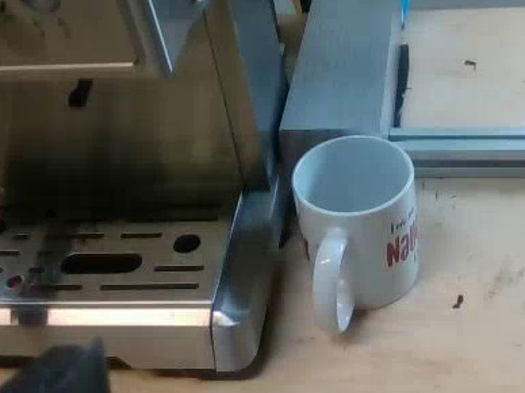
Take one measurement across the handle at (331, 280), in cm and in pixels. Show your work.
True size ≈ 6.6 cm
Edge pixels: (329, 230), (335, 332)
Apparent size = √((335 - 329)² + (332 - 230)²) = 102 px
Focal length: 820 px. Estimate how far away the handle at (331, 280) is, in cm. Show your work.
Depth = focal length × true size / apparent size = 820 × 6.6 / 102 = 53.1 cm
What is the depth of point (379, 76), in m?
0.656
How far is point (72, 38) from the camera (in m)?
0.399
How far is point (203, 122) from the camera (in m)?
0.572
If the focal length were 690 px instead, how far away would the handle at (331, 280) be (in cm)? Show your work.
Depth = focal length × true size / apparent size = 690 × 6.6 / 102 = 44.6 cm
